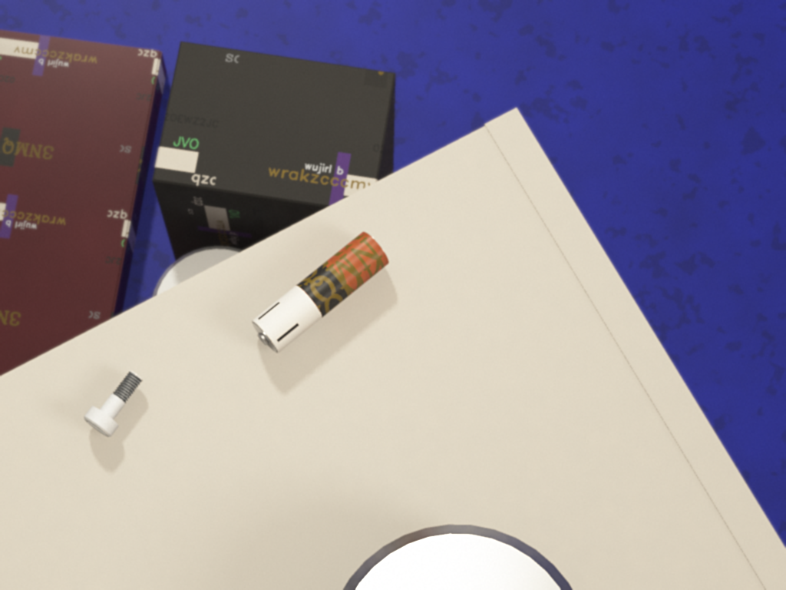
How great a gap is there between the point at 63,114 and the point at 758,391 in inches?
14.68

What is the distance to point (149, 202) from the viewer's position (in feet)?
3.526

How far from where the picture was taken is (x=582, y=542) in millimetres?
707

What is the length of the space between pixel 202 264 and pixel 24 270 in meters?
0.154

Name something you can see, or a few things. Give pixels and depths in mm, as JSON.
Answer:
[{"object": "battery", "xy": [320, 292], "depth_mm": 718}]

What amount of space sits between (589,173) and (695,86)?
7.4cm

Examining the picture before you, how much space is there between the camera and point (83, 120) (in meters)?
1.059

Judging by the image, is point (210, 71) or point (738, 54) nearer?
point (210, 71)

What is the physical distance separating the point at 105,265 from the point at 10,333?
2.23 inches

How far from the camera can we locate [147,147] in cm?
106.7

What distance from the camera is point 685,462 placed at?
2.348 ft

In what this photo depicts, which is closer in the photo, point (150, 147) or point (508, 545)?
point (508, 545)

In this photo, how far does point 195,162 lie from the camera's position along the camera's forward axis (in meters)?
0.891

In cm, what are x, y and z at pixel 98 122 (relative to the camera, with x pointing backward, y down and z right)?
(-105.9, -8.6, -14.7)

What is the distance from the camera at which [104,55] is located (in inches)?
42.11

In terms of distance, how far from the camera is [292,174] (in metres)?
0.890

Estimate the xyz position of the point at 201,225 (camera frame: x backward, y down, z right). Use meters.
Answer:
(-0.936, -0.031, -0.085)

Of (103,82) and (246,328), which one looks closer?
(246,328)
